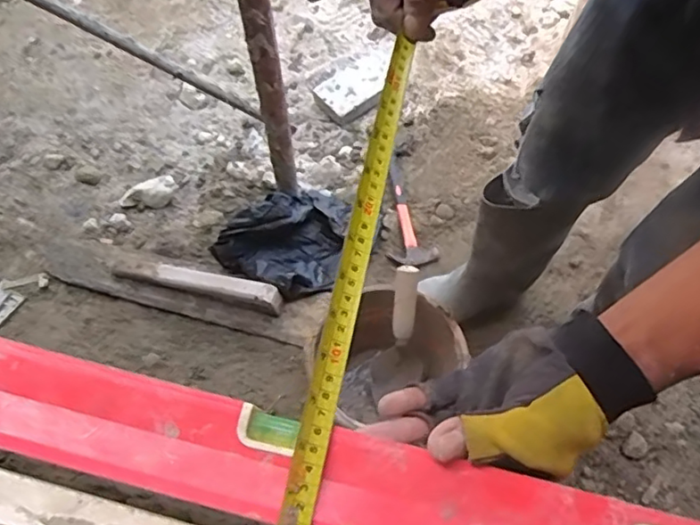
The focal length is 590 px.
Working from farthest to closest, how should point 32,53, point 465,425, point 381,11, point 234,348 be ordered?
point 32,53 → point 234,348 → point 381,11 → point 465,425

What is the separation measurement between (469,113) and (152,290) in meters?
0.777

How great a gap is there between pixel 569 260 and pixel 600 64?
664 millimetres

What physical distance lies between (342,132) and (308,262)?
32.6cm

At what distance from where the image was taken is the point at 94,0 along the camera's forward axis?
4.906 ft

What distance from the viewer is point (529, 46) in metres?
1.434

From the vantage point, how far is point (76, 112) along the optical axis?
1.345 m

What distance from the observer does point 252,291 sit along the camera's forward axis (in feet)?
3.502

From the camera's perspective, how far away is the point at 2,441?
0.344 m

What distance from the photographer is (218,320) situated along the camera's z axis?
1088 millimetres

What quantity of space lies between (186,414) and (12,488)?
0.333 ft

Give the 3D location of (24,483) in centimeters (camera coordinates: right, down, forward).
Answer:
(-18.1, 12.3, 34.1)

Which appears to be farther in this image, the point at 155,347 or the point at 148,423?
the point at 155,347

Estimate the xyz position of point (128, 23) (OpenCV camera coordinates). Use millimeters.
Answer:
(-542, -590, 1472)

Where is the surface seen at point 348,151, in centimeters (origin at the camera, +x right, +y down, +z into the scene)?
(-0.1, -23.8, 126.4)

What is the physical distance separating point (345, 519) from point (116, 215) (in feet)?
3.461

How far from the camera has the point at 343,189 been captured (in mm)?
1212

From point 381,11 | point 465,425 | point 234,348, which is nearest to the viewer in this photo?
point 465,425

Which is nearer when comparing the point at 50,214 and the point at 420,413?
the point at 420,413

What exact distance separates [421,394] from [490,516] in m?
0.086

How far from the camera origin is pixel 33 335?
3.716ft

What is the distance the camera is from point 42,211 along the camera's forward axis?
3.971 feet
